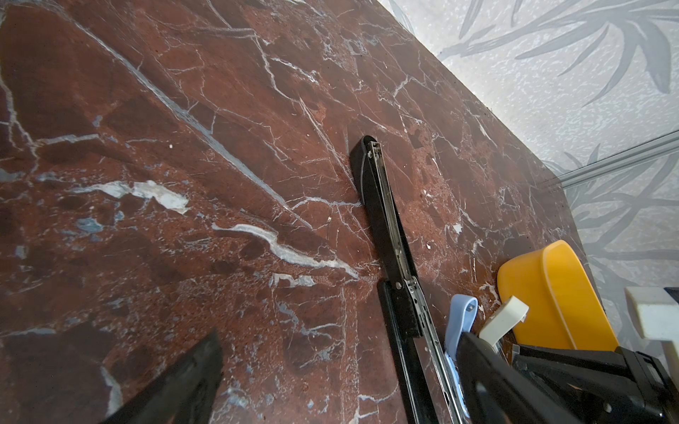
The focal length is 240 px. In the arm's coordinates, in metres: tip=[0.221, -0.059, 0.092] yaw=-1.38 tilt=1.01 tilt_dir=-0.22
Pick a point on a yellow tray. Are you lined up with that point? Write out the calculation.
Yellow tray: at (543, 276)
Going straight down, the gripper lands at: (266, 339)
Gap right in the picture ≈ 0.305 m
Gap up in the picture ≈ 0.056 m
Picture right, in the arm's axes = (cos(yaw), sin(yaw)) = (cos(-1.38), sin(-1.38)) = (0.190, -0.982)
Picture up, in the arm's axes = (-sin(yaw), cos(yaw)) = (0.982, 0.190)
Move = gap right * picture right + gap up * picture up = 0.305 * (0.190, -0.982) + 0.056 * (0.982, 0.190) = (0.113, -0.289) m
New position = tip + move = (0.221, -0.059) + (0.113, -0.289) = (0.334, -0.348) m
Distance to move = sqrt(0.113^2 + (-0.289)^2) = 0.310 m
Lined up (within 0.02 m)? 0.310 >= 0.02, so no
